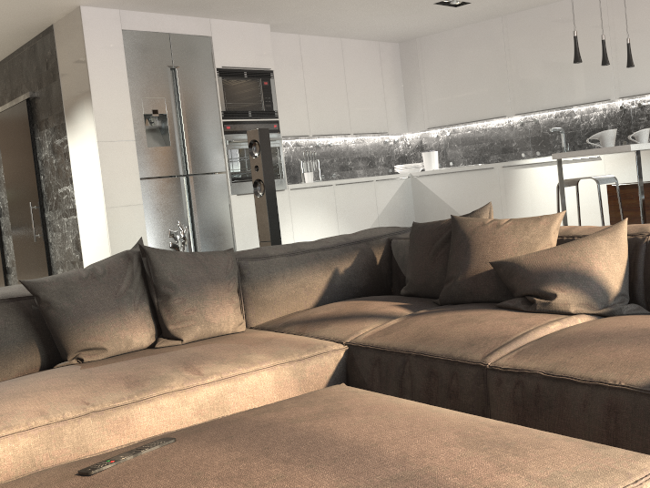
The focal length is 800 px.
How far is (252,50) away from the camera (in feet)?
23.9

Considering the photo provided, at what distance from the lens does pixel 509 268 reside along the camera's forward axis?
282cm

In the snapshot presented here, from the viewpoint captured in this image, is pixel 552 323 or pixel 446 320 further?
pixel 446 320

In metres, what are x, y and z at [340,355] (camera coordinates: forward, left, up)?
(2.77, -0.05, -0.38)

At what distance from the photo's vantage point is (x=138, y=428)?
2.34m

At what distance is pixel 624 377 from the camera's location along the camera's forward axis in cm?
193

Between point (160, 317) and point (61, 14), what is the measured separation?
13.8 feet

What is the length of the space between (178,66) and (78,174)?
3.98ft

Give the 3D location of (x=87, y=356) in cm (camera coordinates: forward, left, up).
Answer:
(279, 81, -38)

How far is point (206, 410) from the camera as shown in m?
2.47

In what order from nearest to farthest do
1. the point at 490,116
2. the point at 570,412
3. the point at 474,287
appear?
the point at 570,412 < the point at 474,287 < the point at 490,116

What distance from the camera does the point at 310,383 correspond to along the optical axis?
8.81 ft

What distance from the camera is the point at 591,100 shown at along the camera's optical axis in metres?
7.59

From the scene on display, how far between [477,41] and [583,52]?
123 cm

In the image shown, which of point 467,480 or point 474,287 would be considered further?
point 474,287

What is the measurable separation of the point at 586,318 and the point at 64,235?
5.47m

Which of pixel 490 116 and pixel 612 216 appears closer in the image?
pixel 612 216

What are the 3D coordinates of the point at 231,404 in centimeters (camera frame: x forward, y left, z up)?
(251, 29, -50)

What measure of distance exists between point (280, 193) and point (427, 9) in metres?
2.22

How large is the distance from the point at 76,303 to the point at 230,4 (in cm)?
429

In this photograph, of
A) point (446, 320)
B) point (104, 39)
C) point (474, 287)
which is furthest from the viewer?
point (104, 39)

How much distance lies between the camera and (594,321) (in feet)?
7.95

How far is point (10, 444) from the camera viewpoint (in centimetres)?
215
